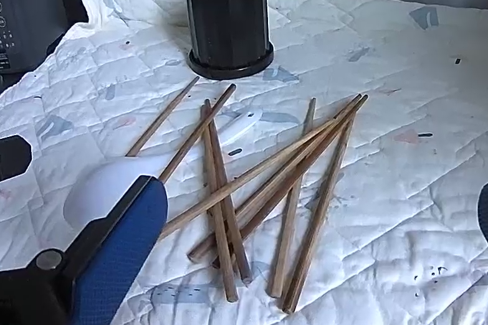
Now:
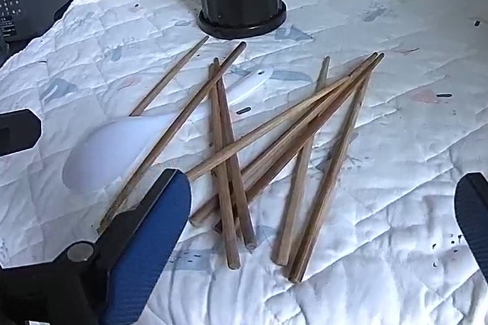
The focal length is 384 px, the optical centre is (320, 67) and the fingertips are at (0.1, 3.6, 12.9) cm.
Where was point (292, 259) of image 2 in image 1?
[285, 292]
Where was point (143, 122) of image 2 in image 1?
[139, 163]
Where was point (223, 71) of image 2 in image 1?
[214, 113]
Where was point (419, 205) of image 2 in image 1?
[401, 241]
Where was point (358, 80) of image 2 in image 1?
[343, 121]
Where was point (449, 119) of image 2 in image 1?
[430, 158]
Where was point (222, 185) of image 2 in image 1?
[218, 224]
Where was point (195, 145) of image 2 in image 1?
[190, 185]
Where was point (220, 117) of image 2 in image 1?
[214, 159]
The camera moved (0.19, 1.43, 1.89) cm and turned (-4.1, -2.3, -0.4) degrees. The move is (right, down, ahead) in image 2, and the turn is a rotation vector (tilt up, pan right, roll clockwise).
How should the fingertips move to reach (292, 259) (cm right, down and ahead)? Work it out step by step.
Match in image 1: (285, 292)
Lens distortion: too large to triangulate
Depth by eye ≈ 20.3 cm
Right of the camera ≈ -1.6 cm
Down from the camera ≈ 11.2 cm
From the fingertips = (right, down, depth) - fingertips = (-1.6, 11.2, 20.3) - (0.1, 3.6, 12.9) = (-1.7, 7.6, 7.4) cm
Between the fingers? no
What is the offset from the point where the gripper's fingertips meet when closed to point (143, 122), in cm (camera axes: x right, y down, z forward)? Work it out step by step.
Match in image 1: (139, 163)
Lens distortion: too large to triangulate
Depth by eye ≈ 29.2 cm
Right of the camera ≈ -14.7 cm
Down from the camera ≈ 4.6 cm
From the fingertips = (right, down, depth) - fingertips = (-14.7, 4.6, 29.2) - (0.1, 3.6, 12.9) = (-14.8, 1.0, 16.3) cm
Between the fingers? no
